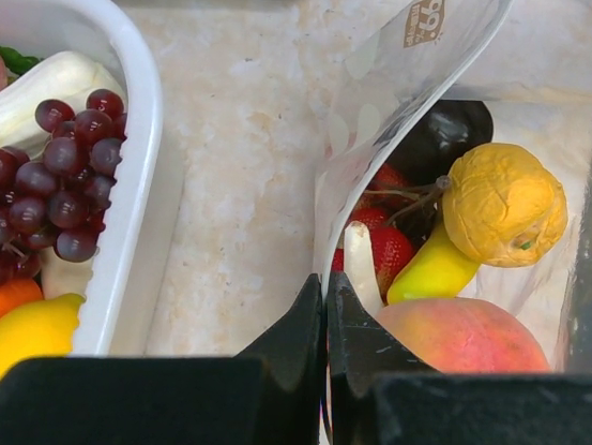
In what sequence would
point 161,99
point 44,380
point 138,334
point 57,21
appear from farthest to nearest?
point 138,334 → point 57,21 → point 161,99 → point 44,380

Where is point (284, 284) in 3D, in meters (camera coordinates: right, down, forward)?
(-0.009, 0.049, 0.369)

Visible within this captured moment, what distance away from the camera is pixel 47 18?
0.286 meters

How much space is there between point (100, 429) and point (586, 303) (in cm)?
39.9

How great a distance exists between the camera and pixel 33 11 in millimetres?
283

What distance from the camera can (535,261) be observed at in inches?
8.64

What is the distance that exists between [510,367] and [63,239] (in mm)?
229

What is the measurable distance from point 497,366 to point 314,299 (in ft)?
0.298

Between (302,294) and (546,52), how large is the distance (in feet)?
1.248

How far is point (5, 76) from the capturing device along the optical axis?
1.081ft

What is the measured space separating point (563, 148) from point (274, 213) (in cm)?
24.9

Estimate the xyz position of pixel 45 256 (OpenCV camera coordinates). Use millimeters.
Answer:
(-167, 23, 320)

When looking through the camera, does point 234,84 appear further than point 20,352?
Yes

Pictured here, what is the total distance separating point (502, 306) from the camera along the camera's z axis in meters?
0.352

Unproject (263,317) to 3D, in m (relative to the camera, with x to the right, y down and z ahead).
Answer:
(-0.024, 0.075, 0.365)

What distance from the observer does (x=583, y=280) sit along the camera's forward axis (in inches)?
13.77

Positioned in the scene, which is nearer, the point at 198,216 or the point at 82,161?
the point at 82,161

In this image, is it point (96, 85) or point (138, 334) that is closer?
point (96, 85)

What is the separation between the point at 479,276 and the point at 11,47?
378 mm

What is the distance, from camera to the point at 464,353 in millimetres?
167

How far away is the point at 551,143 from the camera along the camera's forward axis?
37.5 centimetres

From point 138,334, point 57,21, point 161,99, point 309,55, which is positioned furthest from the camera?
point 309,55

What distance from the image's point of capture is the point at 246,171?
38.8 centimetres
